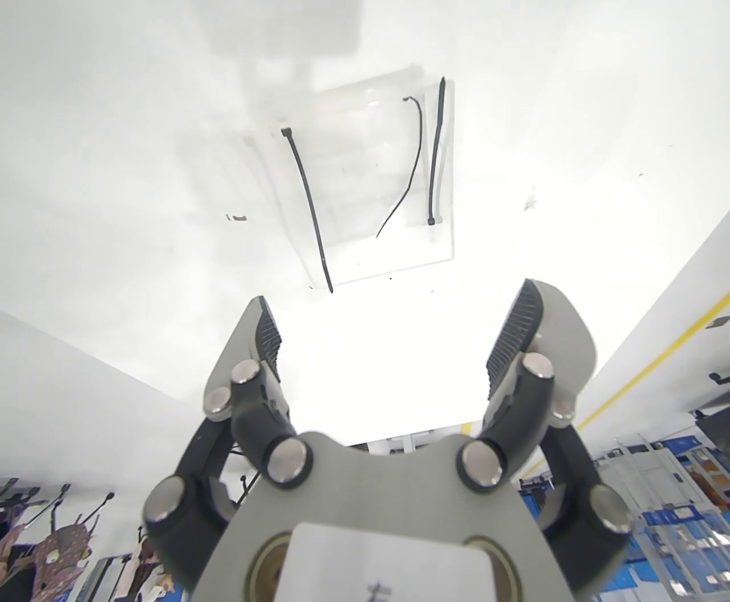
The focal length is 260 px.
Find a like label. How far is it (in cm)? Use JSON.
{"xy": [377, 562], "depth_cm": 4.4}
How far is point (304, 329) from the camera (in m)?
0.25
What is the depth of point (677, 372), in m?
2.15
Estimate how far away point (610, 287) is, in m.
0.27
